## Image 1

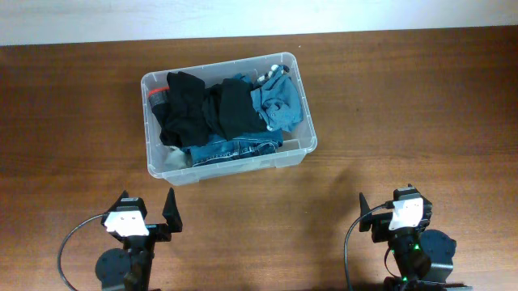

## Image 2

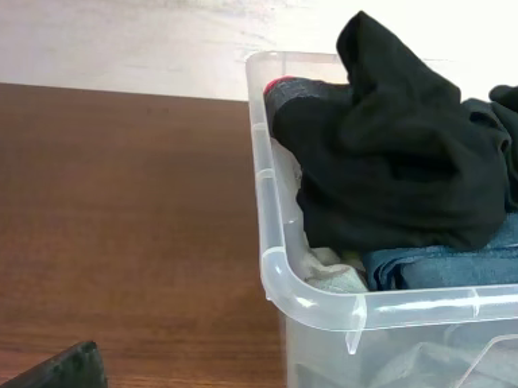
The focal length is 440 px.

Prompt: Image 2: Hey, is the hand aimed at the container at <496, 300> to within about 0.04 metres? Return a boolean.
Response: false

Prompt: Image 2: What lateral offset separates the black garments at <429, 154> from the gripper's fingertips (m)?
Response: For the black garments at <429, 154>: 0.05 metres right.

